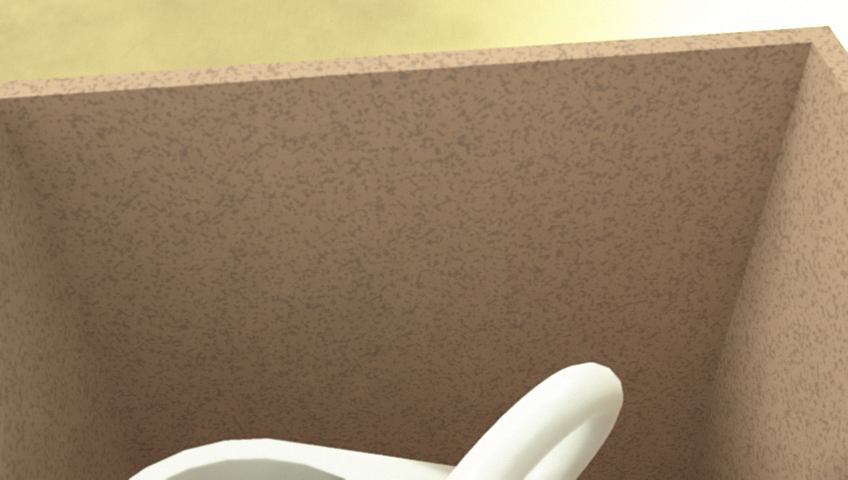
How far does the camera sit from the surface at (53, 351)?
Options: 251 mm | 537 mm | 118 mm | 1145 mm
251 mm
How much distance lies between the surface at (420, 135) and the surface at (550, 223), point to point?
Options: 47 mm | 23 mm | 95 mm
47 mm
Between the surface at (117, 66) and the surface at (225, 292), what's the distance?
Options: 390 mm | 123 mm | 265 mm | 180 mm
390 mm
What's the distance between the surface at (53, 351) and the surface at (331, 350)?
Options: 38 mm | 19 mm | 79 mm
79 mm
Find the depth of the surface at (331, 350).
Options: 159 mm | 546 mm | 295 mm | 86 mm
295 mm
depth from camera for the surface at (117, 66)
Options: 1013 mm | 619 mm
619 mm
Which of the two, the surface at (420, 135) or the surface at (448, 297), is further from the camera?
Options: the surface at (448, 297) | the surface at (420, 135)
the surface at (448, 297)
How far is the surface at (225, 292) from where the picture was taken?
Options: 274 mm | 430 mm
274 mm
